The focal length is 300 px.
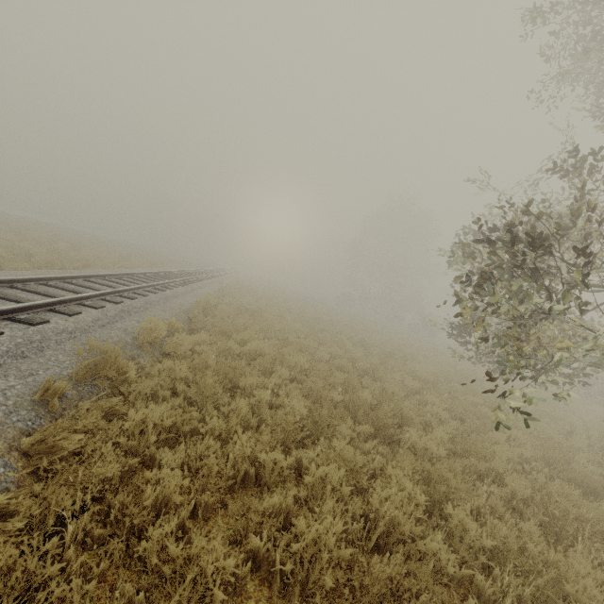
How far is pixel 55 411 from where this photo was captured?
12.5 ft

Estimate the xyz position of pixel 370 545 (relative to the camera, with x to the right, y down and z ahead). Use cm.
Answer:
(80, 285, 353)

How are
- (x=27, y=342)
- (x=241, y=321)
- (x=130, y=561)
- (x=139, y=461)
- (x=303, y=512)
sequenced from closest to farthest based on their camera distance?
(x=130, y=561) → (x=303, y=512) → (x=139, y=461) → (x=27, y=342) → (x=241, y=321)

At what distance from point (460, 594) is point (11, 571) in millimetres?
4297

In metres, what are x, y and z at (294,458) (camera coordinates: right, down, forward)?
(-0.11, 2.44, 4.73)

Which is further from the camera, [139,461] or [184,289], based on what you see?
[184,289]

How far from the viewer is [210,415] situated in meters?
4.76

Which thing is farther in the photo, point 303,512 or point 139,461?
point 139,461

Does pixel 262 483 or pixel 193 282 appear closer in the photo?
pixel 262 483

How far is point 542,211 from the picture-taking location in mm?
4844

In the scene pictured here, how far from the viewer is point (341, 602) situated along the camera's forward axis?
9.14ft

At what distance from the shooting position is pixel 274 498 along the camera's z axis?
11.5 feet

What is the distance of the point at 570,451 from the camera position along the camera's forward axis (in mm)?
9328

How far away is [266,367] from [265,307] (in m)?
12.4

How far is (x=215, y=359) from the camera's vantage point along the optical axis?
7.55 metres

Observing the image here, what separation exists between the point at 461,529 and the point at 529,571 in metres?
0.81

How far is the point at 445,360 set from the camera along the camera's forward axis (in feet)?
68.3

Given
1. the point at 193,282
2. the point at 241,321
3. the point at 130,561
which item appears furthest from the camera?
the point at 193,282

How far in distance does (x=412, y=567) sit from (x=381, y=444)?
3041 mm

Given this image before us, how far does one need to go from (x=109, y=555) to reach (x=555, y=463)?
349 inches

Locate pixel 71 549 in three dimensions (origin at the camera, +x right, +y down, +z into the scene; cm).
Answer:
(-184, 197, 240)
